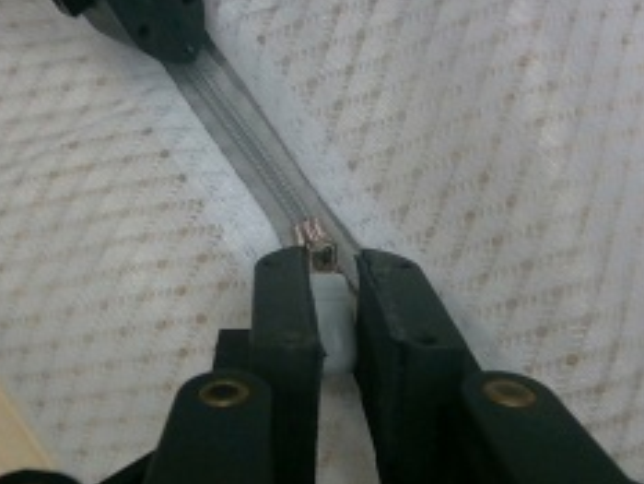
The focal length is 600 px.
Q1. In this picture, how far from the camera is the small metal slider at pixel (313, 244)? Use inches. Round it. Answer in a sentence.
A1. The distance between the lens and the small metal slider at pixel (313, 244) is 4 in.

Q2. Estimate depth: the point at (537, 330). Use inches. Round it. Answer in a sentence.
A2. The range from the camera to the point at (537, 330) is 5 in.

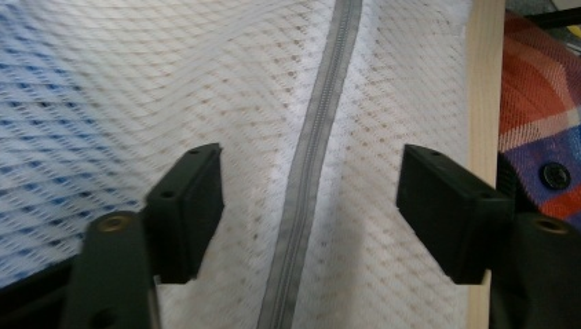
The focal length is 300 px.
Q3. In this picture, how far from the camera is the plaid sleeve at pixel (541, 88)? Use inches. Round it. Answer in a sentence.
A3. The distance between the lens and the plaid sleeve at pixel (541, 88) is 6 in.

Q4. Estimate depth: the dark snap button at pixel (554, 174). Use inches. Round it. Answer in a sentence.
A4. The range from the camera to the dark snap button at pixel (554, 174) is 6 in.

